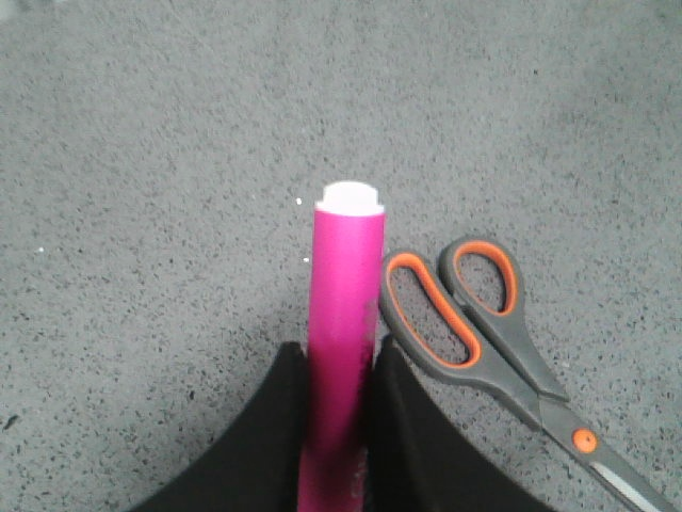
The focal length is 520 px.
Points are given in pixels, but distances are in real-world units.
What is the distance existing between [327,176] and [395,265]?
77 millimetres

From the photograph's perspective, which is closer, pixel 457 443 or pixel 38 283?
pixel 457 443

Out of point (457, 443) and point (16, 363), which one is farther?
point (16, 363)

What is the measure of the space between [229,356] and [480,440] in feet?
0.39

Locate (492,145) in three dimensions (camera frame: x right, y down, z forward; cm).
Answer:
(9.7, -5.8, 34.0)

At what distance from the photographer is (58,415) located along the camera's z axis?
22.4cm

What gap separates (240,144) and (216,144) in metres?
0.01

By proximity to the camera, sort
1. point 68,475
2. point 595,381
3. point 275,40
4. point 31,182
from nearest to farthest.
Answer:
point 68,475 → point 595,381 → point 31,182 → point 275,40

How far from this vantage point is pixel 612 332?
27.3 centimetres

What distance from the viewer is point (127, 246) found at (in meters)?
0.27

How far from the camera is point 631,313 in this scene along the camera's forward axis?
0.28m

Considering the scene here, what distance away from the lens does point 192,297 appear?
0.26 m

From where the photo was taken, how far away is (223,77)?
0.35 meters

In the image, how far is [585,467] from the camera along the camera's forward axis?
0.756 ft

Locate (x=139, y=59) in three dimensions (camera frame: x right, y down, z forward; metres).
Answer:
(-0.135, -0.117, 0.354)

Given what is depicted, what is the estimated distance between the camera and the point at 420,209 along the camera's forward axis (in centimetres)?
30.5

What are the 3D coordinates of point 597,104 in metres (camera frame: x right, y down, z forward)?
(0.179, -0.092, 0.372)

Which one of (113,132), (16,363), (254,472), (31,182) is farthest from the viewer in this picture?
(113,132)

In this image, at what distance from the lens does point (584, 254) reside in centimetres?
29.8

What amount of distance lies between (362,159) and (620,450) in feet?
0.66

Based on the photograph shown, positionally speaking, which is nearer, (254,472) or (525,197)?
(254,472)

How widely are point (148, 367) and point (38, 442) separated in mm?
50
